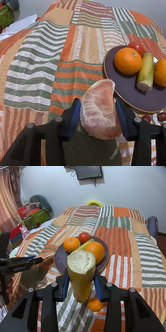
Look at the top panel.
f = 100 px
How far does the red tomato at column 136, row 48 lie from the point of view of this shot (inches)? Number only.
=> 8
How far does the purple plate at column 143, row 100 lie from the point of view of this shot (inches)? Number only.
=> 7
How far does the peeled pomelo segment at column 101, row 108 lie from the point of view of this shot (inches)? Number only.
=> 4
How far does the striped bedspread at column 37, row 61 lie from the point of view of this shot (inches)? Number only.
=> 8
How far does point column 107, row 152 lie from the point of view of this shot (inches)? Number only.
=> 5
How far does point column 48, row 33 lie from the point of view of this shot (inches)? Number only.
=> 10
